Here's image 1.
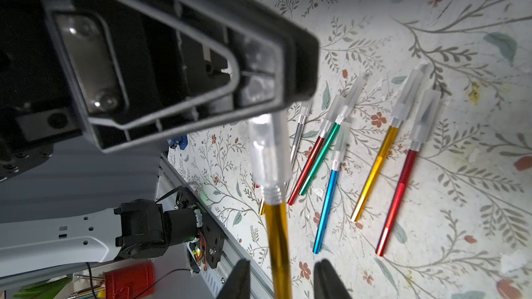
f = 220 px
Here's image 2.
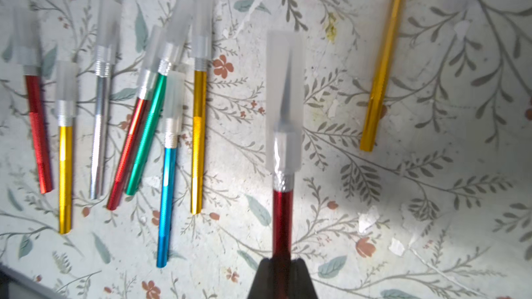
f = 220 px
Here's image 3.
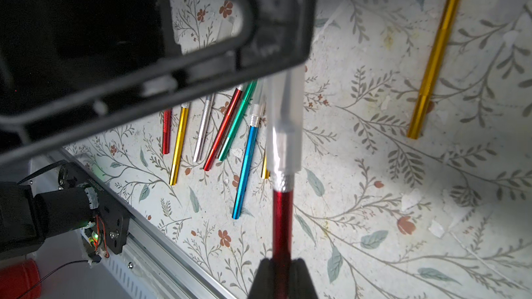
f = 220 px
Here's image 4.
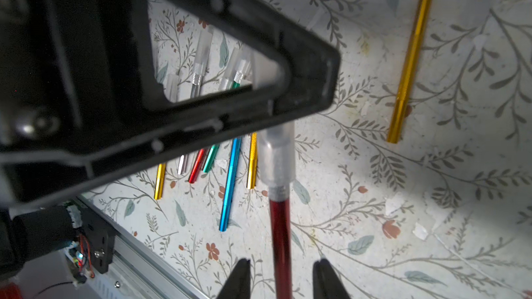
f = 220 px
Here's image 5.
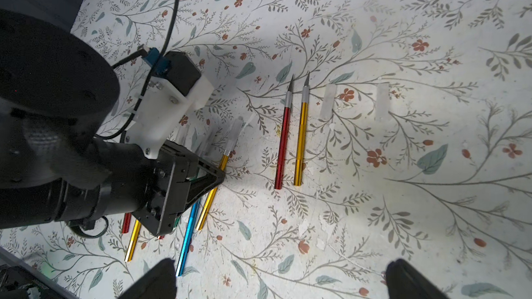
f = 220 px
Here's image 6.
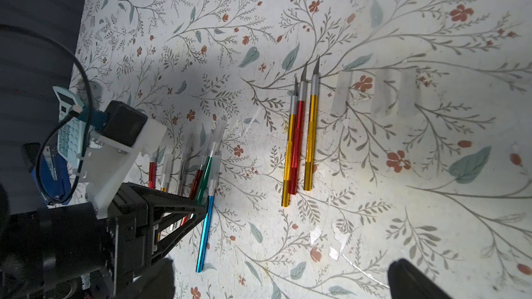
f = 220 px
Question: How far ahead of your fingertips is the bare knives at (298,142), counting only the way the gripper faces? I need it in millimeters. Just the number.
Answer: 151

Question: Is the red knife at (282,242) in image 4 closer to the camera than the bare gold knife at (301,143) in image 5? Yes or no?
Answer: yes

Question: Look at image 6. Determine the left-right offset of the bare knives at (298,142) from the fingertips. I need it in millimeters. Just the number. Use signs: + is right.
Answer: 13

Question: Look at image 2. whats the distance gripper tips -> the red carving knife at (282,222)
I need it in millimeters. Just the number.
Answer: 29

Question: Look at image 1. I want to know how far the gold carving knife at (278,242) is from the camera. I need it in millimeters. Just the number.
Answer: 82

